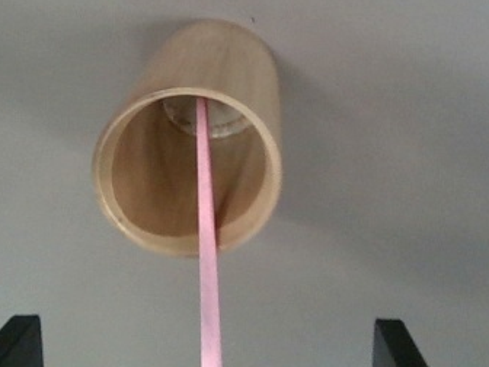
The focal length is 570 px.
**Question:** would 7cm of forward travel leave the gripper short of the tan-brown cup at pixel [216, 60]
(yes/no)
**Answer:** Yes

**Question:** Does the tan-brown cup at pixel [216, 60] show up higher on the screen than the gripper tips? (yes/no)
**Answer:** Yes.

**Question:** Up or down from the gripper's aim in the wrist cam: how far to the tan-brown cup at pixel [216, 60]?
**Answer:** Approximately 7.8cm up.

